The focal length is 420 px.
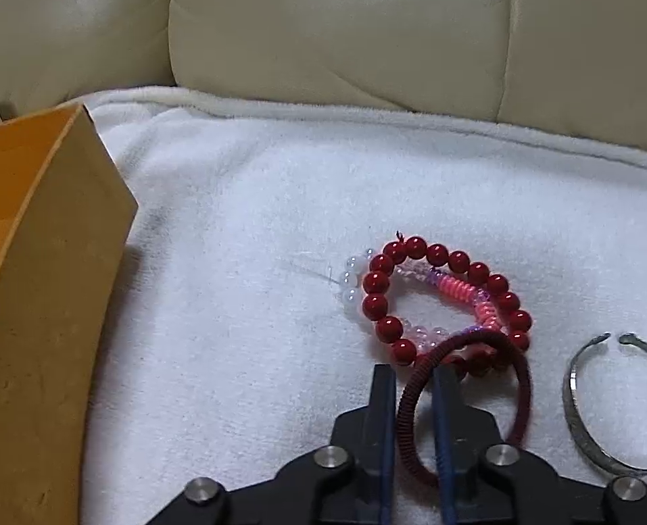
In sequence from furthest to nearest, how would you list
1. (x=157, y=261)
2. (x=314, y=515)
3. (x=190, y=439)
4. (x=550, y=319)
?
(x=157, y=261)
(x=550, y=319)
(x=190, y=439)
(x=314, y=515)

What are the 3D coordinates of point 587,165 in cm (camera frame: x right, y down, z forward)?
(16.1, -6.2, 21.4)

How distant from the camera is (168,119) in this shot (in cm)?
25.1

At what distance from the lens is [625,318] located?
0.145 metres

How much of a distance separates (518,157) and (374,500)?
0.689ft

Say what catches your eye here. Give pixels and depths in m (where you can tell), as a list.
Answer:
- silver cuff (573, 415): 0.119 m
- dark red bangle (523, 377)
- red bead bracelet (381, 307)
- white towel (246, 226): 0.187 m
- open orange box (36, 347)

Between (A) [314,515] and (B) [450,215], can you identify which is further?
(B) [450,215]

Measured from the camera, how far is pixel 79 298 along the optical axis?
13.3 cm

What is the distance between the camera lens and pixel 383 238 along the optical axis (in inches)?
7.06

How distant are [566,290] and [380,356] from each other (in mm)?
88

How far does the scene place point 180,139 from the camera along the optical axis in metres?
0.236

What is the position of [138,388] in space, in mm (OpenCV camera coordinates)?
(-71, 46, 140)

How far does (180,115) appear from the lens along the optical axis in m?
0.255

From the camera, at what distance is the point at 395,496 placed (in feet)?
0.368

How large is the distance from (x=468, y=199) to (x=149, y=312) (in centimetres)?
15.6

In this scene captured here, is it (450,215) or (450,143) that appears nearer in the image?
(450,215)

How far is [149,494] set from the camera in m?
0.116
